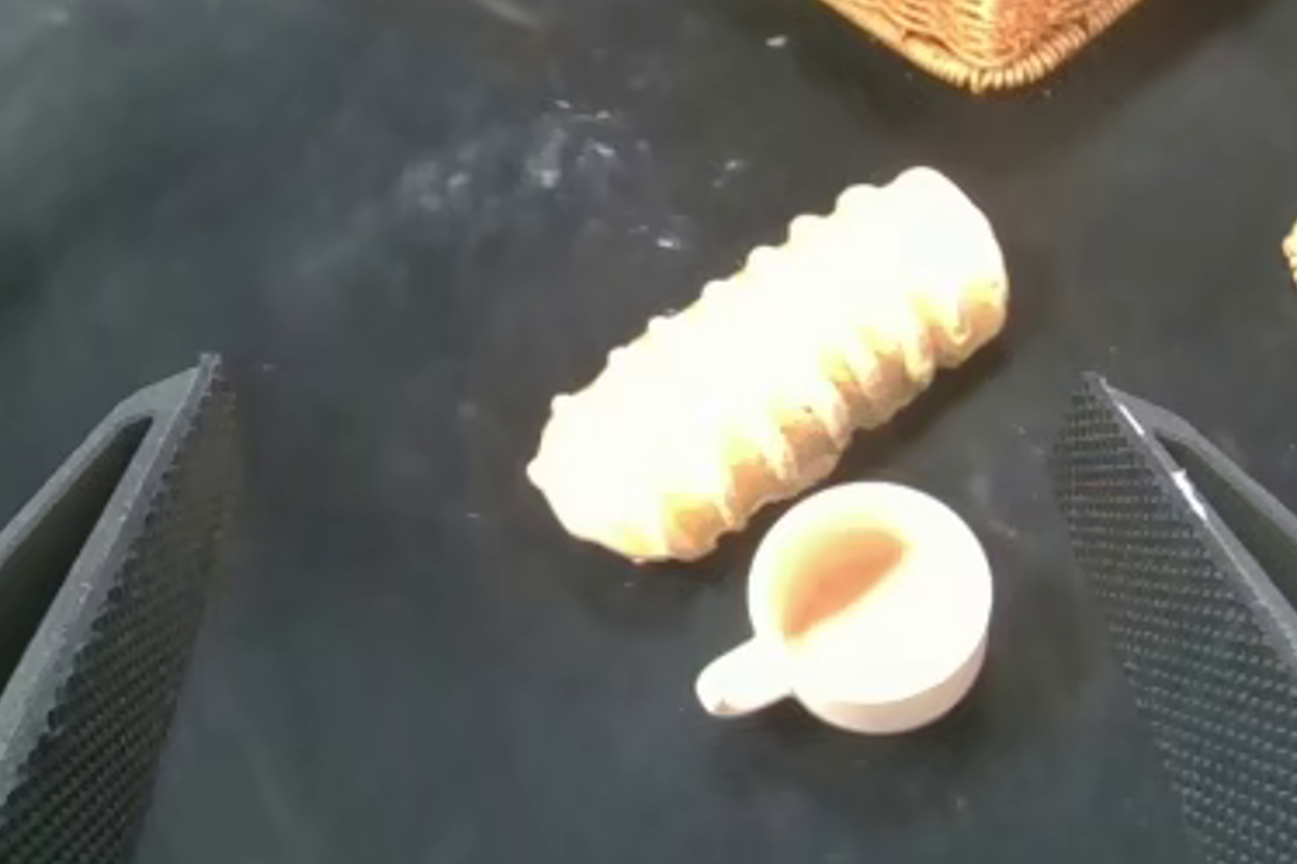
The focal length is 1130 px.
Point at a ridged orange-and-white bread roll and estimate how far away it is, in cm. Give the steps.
Pixel: (719, 414)
Opposite edges: (567, 524), (983, 223)
Size in the image = √((983 − 567)² + (524 − 223)²) = 513 px
Actual size ≈ 14.3 cm
Depth = focal length × actual size ÷ size in the image = 1130 × 14.3 ÷ 513 = 31.5 cm
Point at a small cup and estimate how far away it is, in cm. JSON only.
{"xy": [872, 574], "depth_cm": 29.6}
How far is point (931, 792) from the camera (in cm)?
27.8
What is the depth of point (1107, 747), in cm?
27.0
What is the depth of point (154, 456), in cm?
10.5
